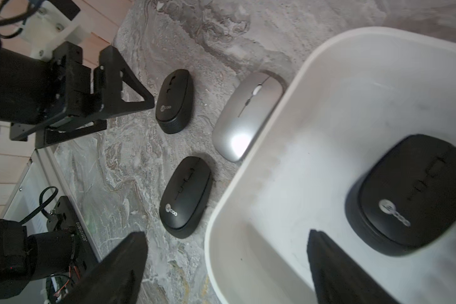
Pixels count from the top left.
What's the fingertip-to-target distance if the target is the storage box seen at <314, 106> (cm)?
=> 18.0cm from the fingertips.
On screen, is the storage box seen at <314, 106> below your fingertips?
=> No.
